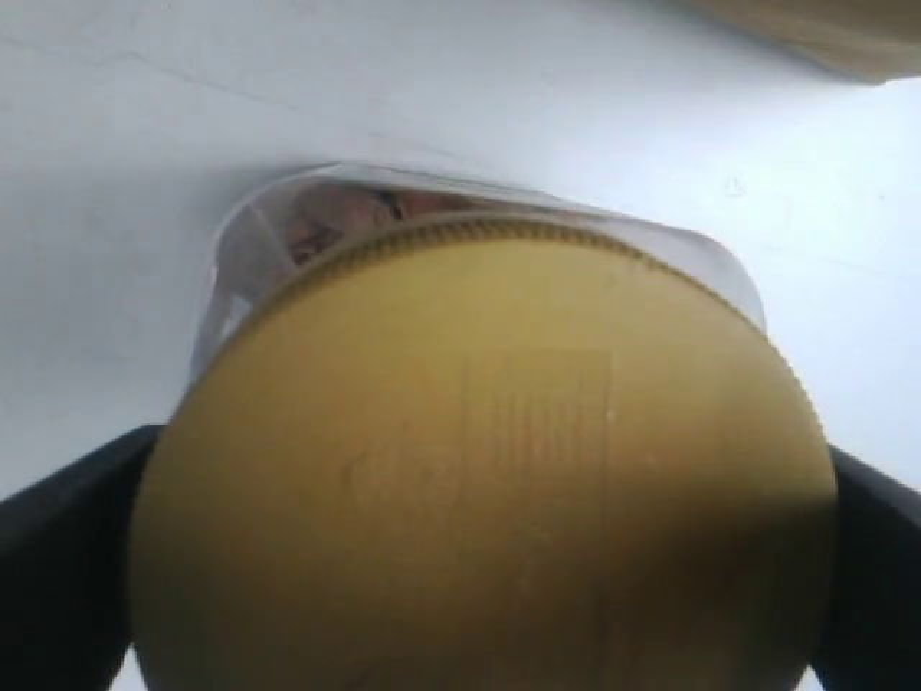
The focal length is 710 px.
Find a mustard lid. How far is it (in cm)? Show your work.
Pixel: (482, 434)
Endpoints: (150, 460), (828, 460)
Span in the image = 828 − 150 = 678 px
Real span ≈ 7.6 cm
Distance = focal length × real span / span in the image = 710 × 7.6 / 678 = 8.0 cm
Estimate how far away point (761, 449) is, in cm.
8.2
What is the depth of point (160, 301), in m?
0.238
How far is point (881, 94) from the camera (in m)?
0.254
